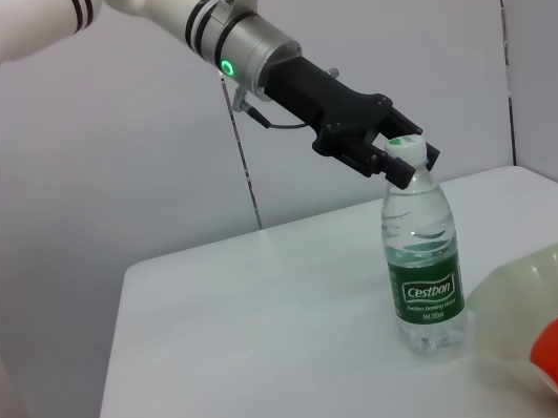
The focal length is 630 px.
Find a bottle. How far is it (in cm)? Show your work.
Pixel: (418, 225)
Edge pixels: (406, 135), (433, 351)
Apparent size = sqrt((433 - 406)^2 + (351 - 135)^2) = 218 px
Real size: about 17.9 cm
Distance from the camera = focal length * real size / apparent size = 630 * 17.9 / 218 = 51.7 cm
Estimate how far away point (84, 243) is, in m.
0.881
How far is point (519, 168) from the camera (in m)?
0.958
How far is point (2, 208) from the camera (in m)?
0.838
